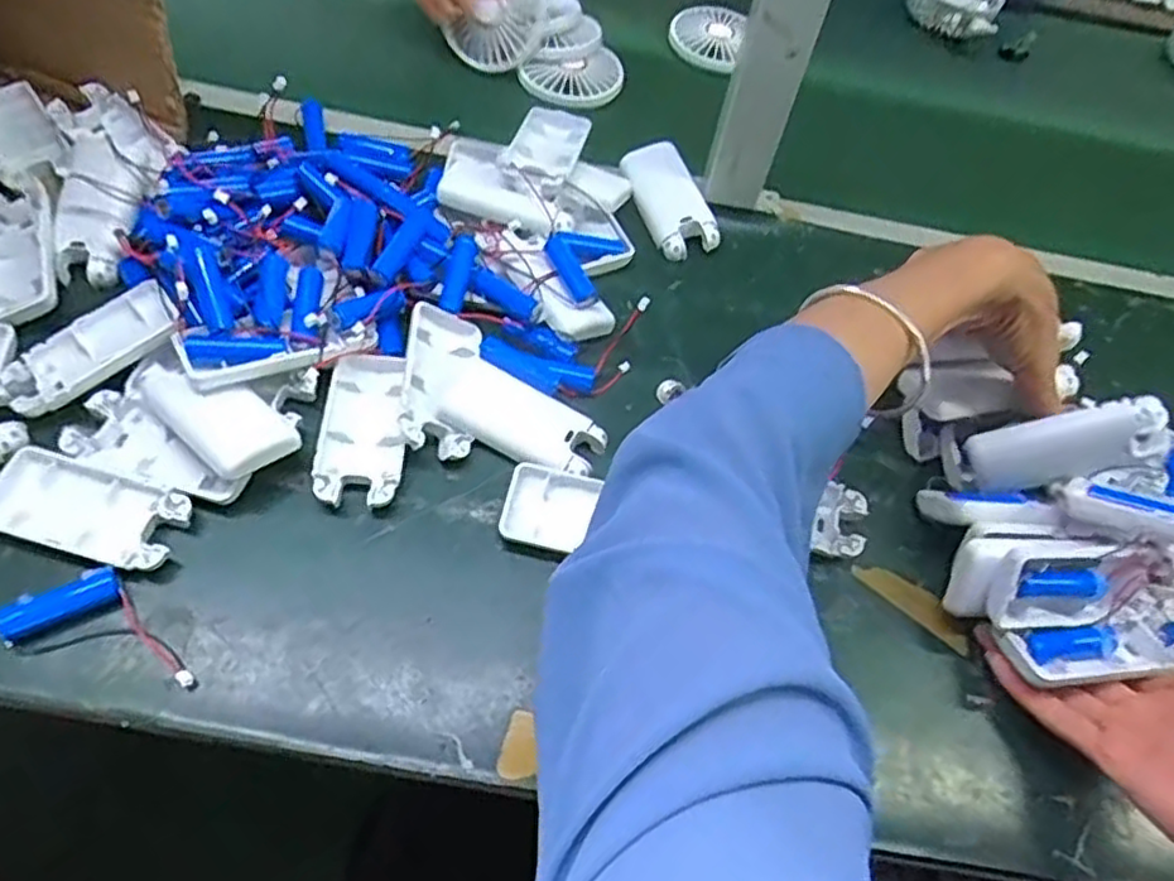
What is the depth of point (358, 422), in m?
0.443
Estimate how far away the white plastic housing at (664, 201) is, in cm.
57.5
